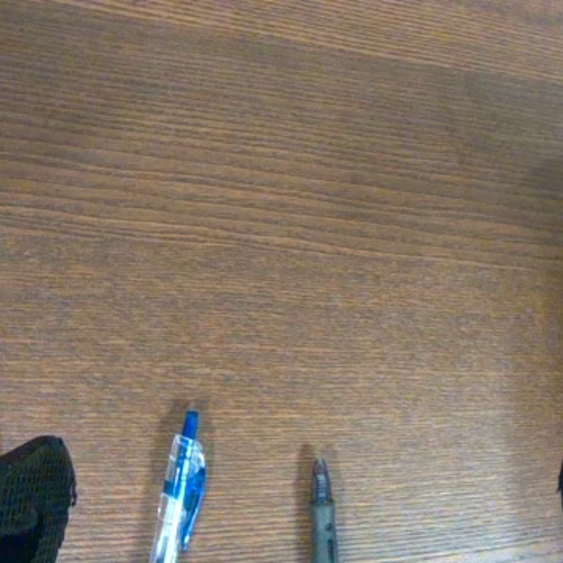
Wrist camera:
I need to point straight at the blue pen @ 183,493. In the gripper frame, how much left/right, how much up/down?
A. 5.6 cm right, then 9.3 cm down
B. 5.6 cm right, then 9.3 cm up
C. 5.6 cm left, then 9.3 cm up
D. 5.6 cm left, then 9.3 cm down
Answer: D
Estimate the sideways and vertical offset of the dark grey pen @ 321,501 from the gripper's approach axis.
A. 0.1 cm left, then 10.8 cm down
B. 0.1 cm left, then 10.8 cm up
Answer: A
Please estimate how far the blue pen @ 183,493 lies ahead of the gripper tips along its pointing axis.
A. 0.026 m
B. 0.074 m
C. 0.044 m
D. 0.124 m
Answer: B
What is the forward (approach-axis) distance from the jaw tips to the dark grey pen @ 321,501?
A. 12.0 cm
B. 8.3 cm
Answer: B
